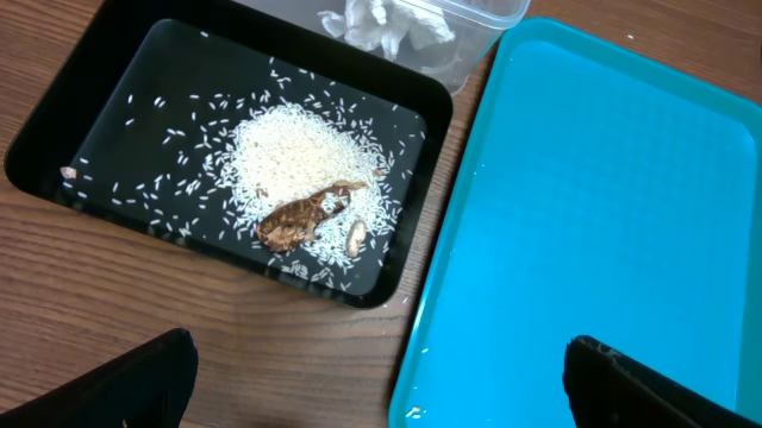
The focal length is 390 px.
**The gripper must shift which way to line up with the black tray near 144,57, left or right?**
left

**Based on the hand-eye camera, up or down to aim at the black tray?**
up

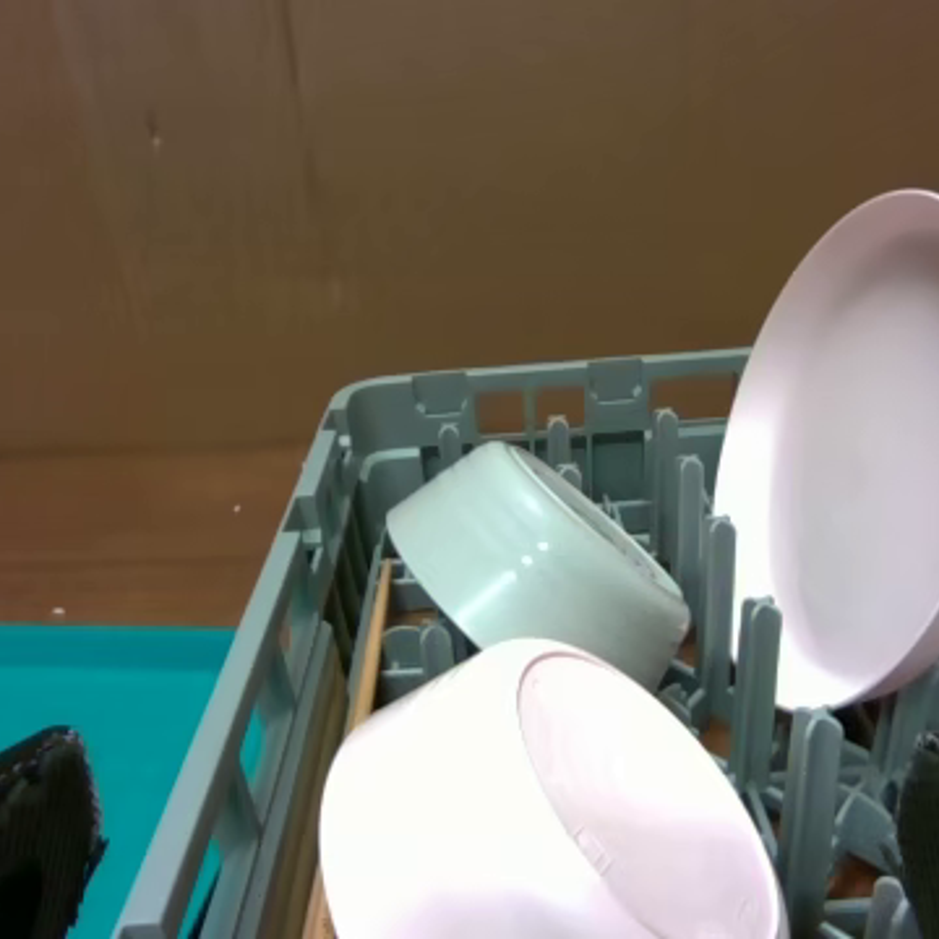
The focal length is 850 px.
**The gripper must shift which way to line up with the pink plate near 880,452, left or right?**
right

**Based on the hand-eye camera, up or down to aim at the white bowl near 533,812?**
down

